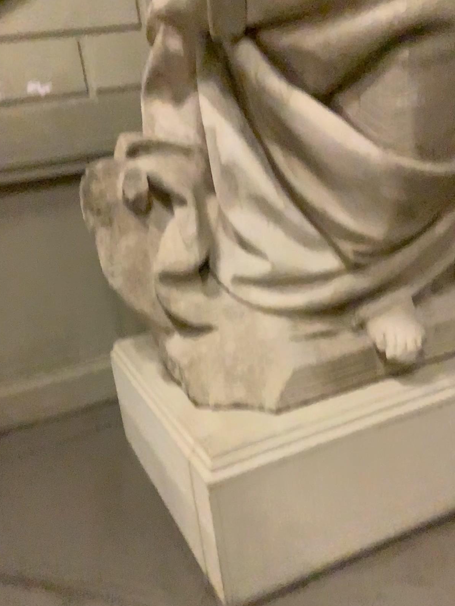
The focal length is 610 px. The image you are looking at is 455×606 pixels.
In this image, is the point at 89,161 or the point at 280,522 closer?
the point at 280,522

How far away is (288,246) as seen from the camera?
1.87 m

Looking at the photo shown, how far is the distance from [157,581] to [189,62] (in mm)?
1689

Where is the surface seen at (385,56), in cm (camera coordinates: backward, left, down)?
(-147, -38, -60)

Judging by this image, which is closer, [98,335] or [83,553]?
[83,553]

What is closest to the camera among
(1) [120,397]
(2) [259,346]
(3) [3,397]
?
(2) [259,346]

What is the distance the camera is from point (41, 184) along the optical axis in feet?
9.93

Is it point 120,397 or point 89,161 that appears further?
point 89,161

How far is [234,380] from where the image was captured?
190cm

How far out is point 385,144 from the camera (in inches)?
62.8

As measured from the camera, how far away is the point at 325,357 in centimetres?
190

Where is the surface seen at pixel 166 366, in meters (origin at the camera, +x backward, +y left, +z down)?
(-2.09, 0.21, 0.22)

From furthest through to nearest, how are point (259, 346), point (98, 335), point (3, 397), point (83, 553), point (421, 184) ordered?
1. point (98, 335)
2. point (3, 397)
3. point (83, 553)
4. point (259, 346)
5. point (421, 184)

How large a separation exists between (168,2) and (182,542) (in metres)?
1.79

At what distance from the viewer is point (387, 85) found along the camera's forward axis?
1.48m

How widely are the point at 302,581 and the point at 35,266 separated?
6.38ft

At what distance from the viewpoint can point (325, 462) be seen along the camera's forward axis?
5.89 ft

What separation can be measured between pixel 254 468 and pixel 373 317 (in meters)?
0.60

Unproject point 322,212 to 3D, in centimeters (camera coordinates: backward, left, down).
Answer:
(-175, -27, -26)

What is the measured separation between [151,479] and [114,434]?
1.55 ft

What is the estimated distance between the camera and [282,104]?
1654mm

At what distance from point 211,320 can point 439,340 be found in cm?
78

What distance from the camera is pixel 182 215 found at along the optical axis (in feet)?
6.55
